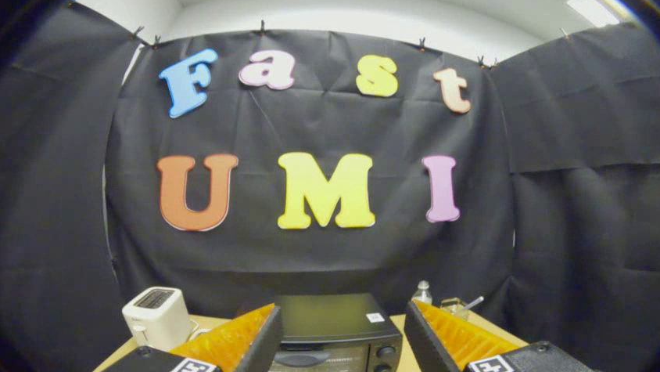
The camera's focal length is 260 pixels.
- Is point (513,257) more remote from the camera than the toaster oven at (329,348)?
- Yes
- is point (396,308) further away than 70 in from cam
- No
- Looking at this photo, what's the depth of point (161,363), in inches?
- Approximately 2.1 in
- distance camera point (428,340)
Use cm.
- Approximately 9.0 cm
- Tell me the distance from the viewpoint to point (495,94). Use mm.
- Approximately 1157 mm
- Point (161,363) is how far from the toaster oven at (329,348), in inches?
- Approximately 15.2 in
